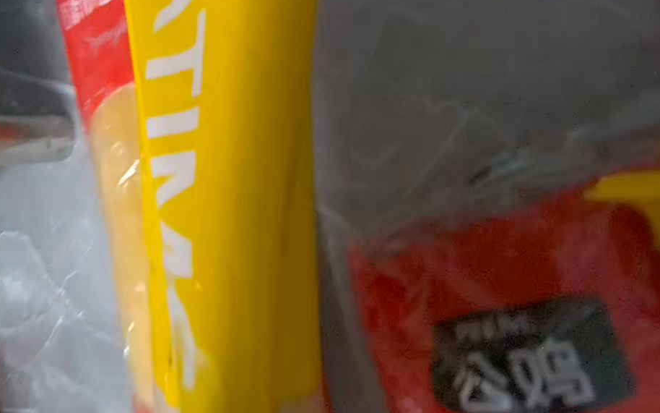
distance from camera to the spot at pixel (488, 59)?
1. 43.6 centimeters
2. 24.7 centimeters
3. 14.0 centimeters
3. 14.0 centimeters
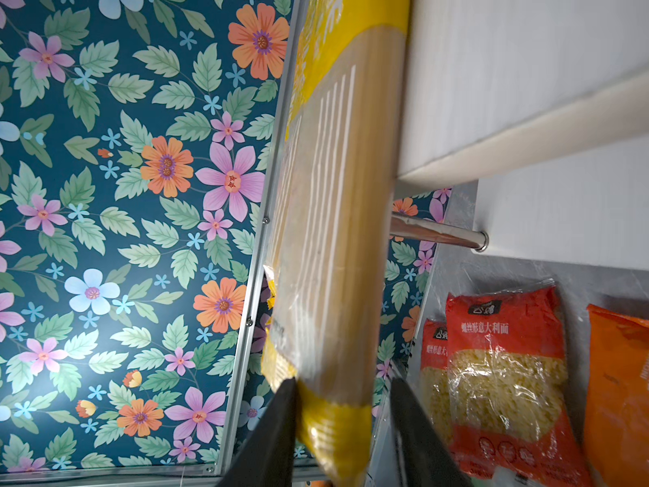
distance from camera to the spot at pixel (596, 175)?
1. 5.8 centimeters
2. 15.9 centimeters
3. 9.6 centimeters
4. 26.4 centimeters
4. 26.4 centimeters
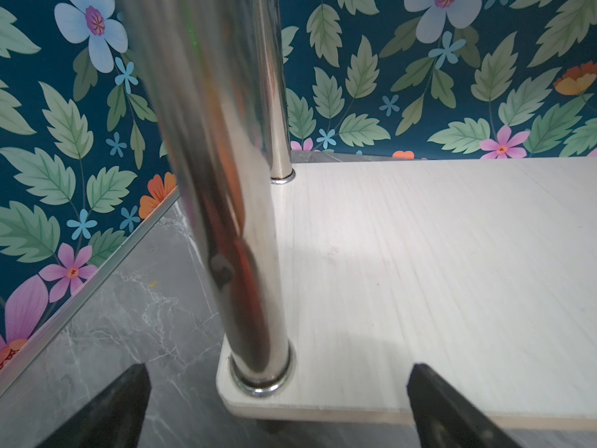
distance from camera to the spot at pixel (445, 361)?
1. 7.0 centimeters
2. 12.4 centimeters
2. 12.4 centimeters
